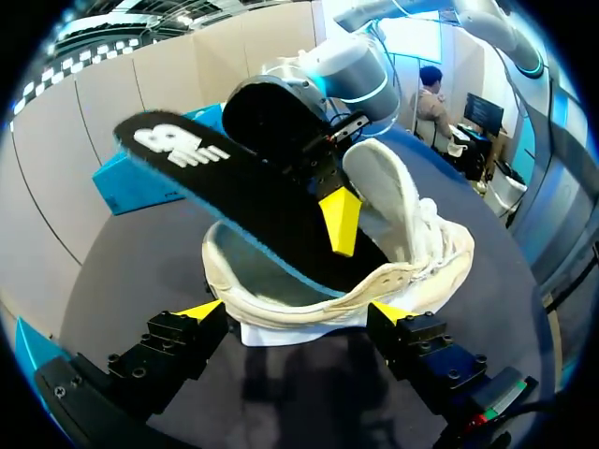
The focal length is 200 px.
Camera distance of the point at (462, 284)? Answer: 18.5 cm.
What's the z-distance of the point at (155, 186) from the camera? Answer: Roughly 34.5 cm from the viewpoint.
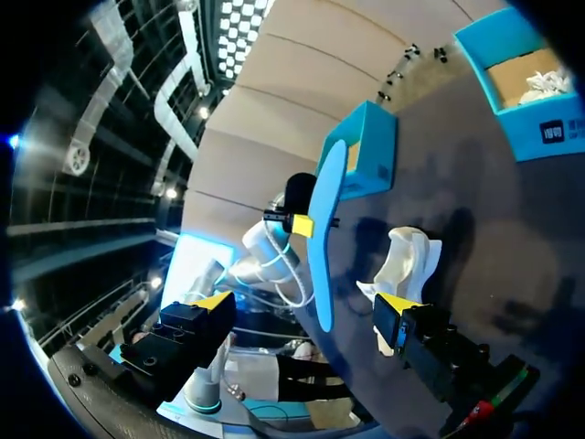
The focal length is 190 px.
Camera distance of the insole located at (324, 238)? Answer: 21.9 cm.
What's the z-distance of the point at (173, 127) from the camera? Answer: Roughly 404.0 cm from the viewpoint.
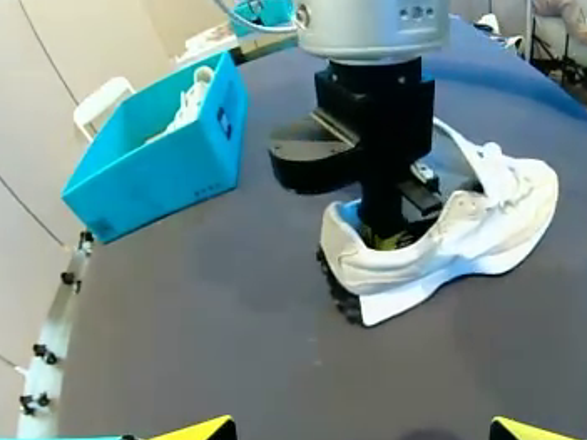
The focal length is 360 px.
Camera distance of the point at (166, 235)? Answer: 56.3 cm.
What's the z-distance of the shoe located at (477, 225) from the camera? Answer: Roughly 27.7 cm from the viewpoint.
